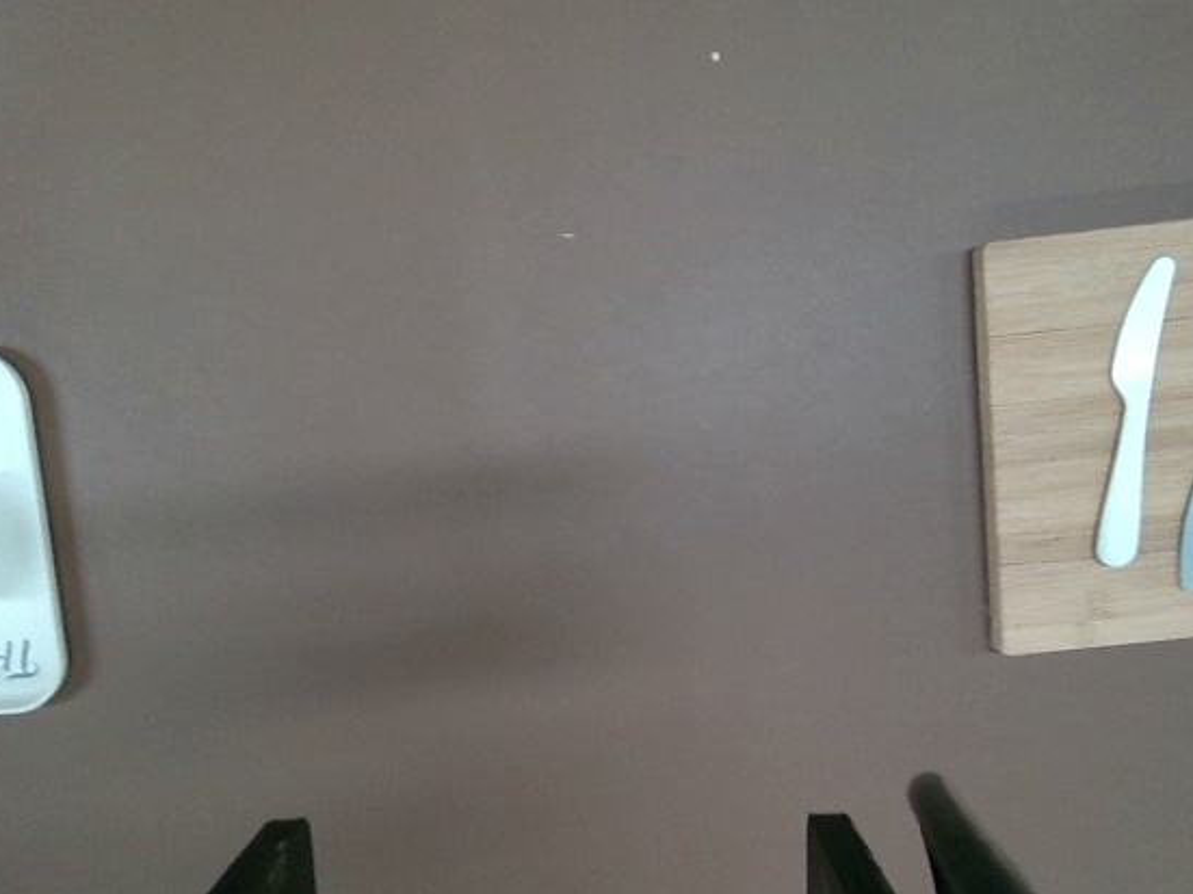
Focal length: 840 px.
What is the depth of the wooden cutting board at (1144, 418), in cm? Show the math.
Actual size ~ 23.4 cm
Opposite edges: (1136, 228), (1155, 639)
Size in the image = sqrt((1155 - 1136)**2 + (639 - 228)**2) = 411 px
Distance from the camera = focal length * actual size / size in the image = 840 * 23.4 / 411 = 47.8 cm
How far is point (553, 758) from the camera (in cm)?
51.8
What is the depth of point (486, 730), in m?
0.516
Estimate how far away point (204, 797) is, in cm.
52.4
